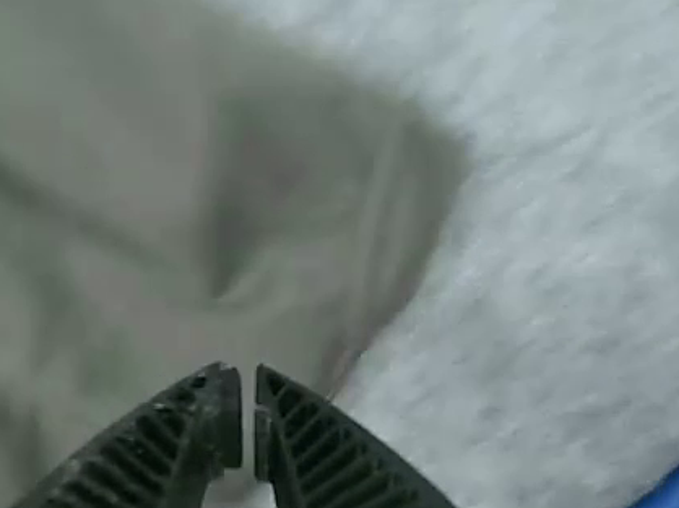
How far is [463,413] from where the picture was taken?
23.1 cm

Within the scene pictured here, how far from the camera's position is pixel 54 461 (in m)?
0.215

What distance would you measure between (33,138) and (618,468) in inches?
8.08

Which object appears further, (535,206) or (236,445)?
(535,206)

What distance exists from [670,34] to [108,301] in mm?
176

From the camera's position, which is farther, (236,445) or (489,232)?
(489,232)

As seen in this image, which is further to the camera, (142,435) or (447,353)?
(447,353)

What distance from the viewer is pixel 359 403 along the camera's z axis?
22.6cm

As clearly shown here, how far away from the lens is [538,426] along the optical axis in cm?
23.6

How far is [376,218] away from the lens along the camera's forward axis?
215mm

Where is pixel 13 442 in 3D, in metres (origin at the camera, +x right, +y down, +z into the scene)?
(-0.097, 0.056, 0.212)

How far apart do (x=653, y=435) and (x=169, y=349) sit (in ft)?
0.513

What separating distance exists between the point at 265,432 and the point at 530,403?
13.7cm

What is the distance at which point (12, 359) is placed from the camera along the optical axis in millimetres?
207

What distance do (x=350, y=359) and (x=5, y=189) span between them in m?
0.110

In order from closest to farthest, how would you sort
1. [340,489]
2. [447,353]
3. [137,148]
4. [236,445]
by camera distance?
1. [340,489]
2. [236,445]
3. [137,148]
4. [447,353]

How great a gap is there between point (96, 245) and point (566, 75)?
141 millimetres

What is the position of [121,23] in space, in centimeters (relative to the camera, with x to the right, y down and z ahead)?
(-5.9, -6.2, 19.9)

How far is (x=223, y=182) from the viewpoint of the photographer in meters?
0.206

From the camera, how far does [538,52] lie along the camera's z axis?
21.2 cm

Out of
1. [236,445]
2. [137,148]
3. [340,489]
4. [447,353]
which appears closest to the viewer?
[340,489]

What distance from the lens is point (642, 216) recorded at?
0.227 m

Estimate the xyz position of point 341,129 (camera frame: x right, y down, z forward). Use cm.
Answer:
(0.1, -3.5, 20.8)
